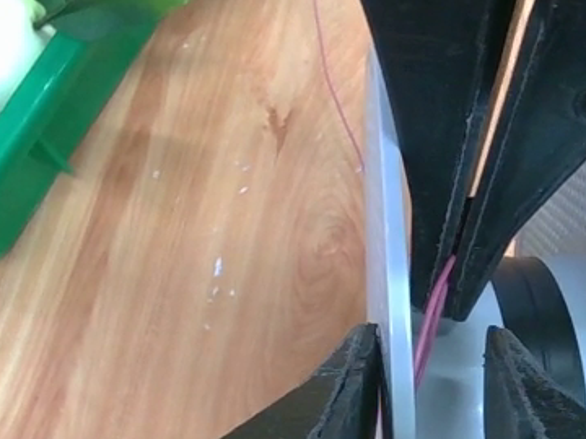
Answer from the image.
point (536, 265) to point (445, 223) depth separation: 4 centimetres
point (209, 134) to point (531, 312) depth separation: 19 centimetres
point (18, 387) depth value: 31 centimetres
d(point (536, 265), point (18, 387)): 23 centimetres
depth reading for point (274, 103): 35 centimetres
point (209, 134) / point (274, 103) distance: 3 centimetres
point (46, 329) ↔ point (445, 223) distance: 23 centimetres
